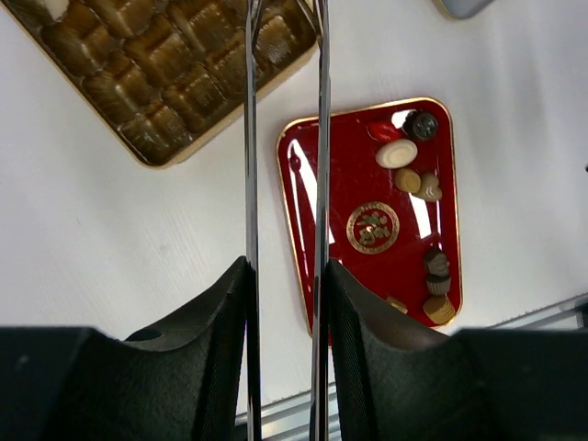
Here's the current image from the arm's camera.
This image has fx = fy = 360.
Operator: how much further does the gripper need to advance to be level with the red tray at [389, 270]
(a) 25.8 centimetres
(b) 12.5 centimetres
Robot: b
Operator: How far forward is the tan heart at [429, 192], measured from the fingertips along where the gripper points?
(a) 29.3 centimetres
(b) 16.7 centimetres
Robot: b
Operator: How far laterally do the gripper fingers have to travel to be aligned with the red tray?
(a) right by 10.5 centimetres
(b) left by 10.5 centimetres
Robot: a
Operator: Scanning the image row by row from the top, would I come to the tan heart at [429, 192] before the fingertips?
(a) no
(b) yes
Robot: b
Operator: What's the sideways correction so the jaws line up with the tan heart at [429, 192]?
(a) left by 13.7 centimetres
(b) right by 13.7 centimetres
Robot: b
